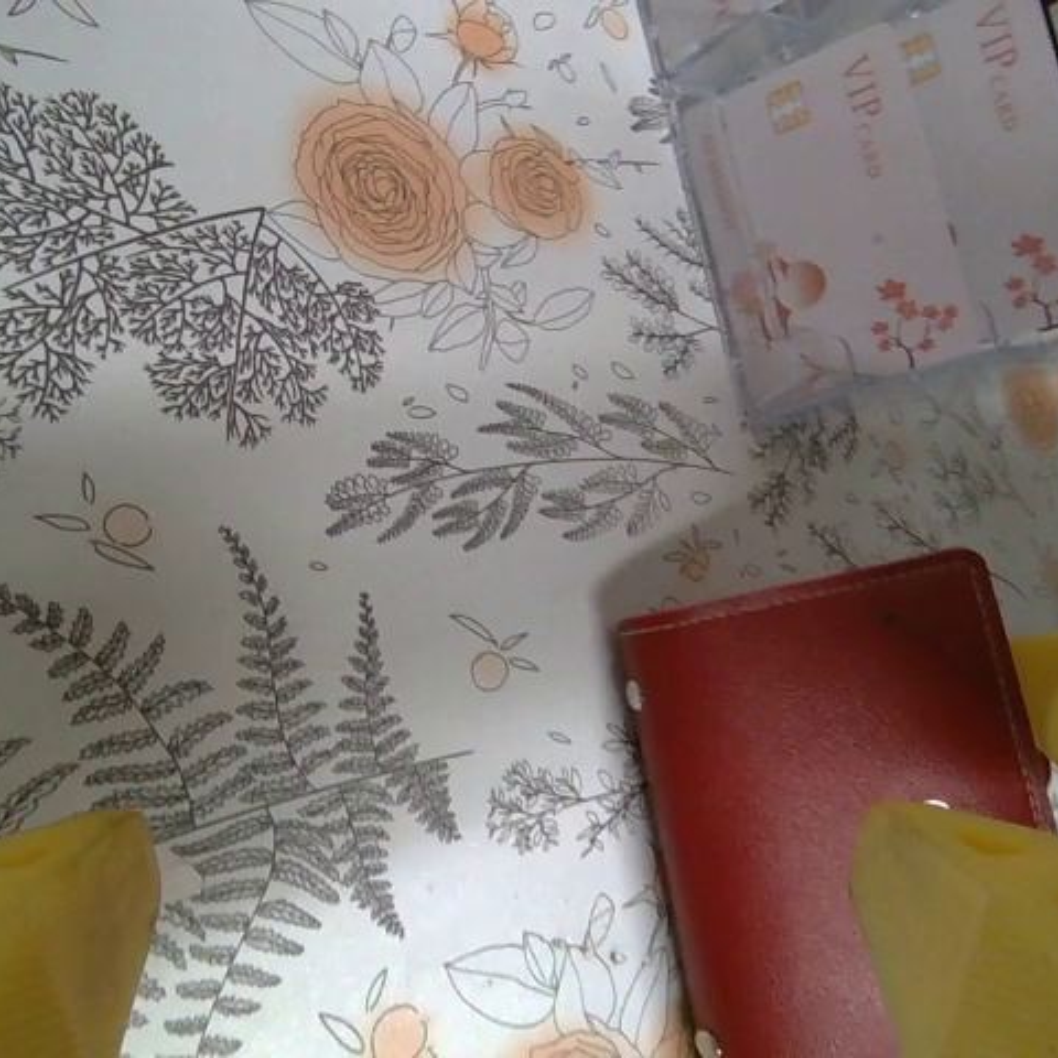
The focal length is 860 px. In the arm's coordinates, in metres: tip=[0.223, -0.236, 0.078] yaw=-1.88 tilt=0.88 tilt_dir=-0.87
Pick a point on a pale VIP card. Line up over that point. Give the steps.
Pale VIP card: pixel (979, 56)
Where the gripper would land: (298, 813)
Error right in the image ≈ 0.143 m
Error up in the image ≈ 0.175 m
Image right, in the arm's axes = (cos(yaw), sin(yaw)) = (cos(-1.88), sin(-1.88)) = (-0.304, -0.953)
Image up, in the arm's axes = (-sin(yaw), cos(yaw)) = (0.953, -0.304)
Move = error right · image right + error up · image up = 0.143 · (-0.304, -0.953) + 0.175 · (0.953, -0.304) = (0.123, -0.189) m
Target = tip + move = (0.223, -0.236) + (0.123, -0.189) = (0.346, -0.425) m
Length of the move = √(0.123² + (-0.189)²) = 0.225 m
Lined up to begin with (within 0.02 m)? 0.225 ≥ 0.02, so no
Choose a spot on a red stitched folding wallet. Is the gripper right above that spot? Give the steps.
Red stitched folding wallet: pixel (803, 704)
Where the gripper would land: (298, 813)
Error right in the image ≈ 0.092 m
Error up in the image ≈ 0.019 m
Image right, in the arm's axes = (cos(yaw), sin(yaw)) = (cos(-1.88), sin(-1.88)) = (-0.304, -0.953)
Image up, in the arm's axes = (-sin(yaw), cos(yaw)) = (0.953, -0.304)
Move = error right · image right + error up · image up = 0.092 · (-0.304, -0.953) + 0.019 · (0.953, -0.304) = (-0.010, -0.093) m
Target = tip + move = (0.223, -0.236) + (-0.010, -0.093) = (0.213, -0.329) m
Length of the move = √((-0.010)² + (-0.093)²) = 0.094 m
Lined up (within 0.02 m)? 0.094 ≥ 0.02, so no
